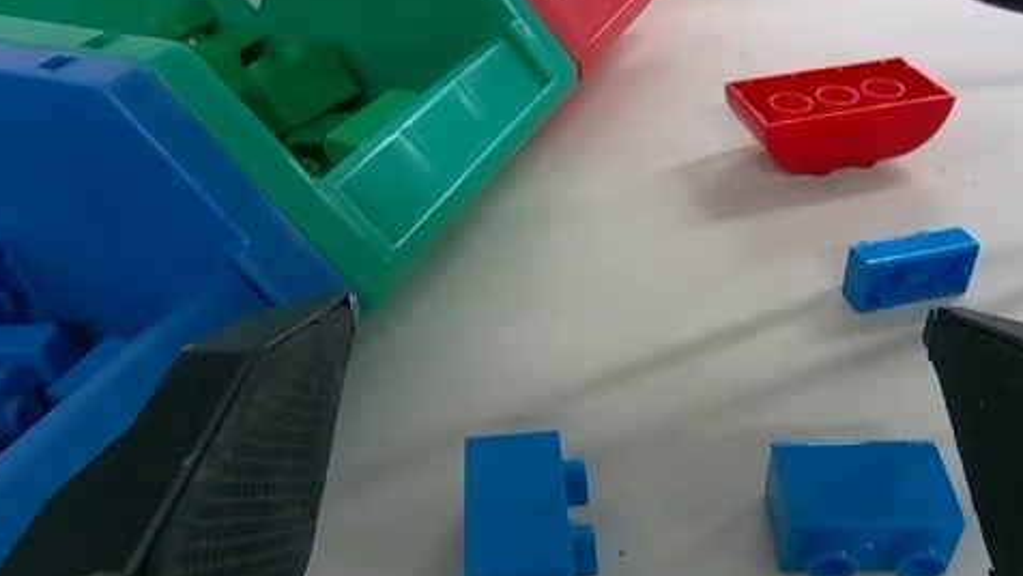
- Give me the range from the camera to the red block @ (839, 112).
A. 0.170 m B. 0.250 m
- B
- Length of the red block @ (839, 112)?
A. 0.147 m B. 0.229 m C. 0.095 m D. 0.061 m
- D
